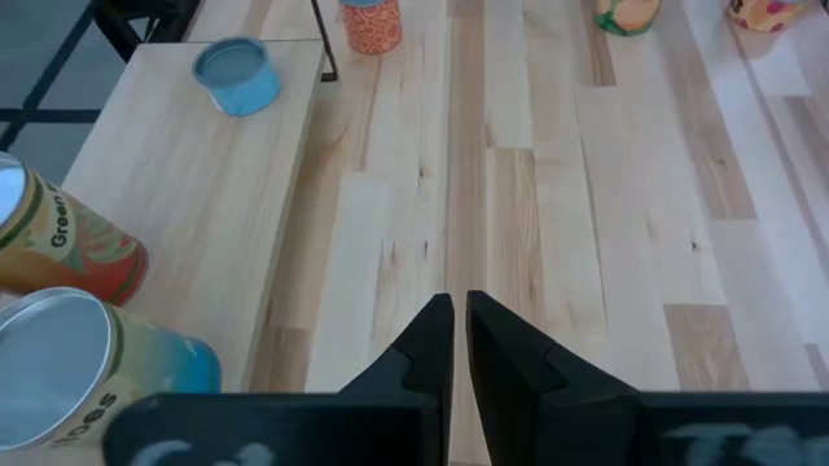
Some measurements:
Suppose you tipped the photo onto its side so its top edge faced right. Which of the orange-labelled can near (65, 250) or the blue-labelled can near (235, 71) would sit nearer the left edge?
the orange-labelled can
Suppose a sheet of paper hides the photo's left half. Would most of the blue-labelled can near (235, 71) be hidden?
yes
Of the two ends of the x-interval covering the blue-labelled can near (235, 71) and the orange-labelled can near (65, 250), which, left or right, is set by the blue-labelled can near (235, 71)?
right
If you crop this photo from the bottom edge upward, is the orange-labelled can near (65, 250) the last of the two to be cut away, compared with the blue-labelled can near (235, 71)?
no
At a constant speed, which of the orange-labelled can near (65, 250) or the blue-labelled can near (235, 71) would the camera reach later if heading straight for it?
the blue-labelled can
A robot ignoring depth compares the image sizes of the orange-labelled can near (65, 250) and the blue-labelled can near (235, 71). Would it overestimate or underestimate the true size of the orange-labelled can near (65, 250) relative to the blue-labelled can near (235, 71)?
overestimate
